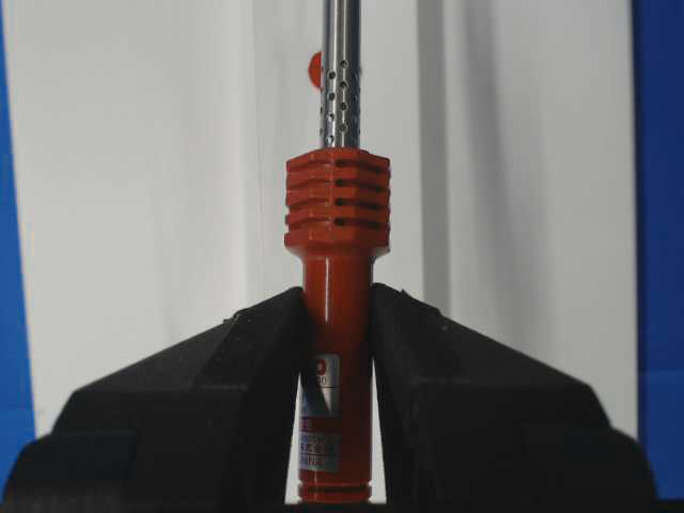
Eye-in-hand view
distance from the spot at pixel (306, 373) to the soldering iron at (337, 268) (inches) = 0.9
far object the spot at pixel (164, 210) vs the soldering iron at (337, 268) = spot at pixel (164, 210)
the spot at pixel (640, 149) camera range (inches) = 10.3
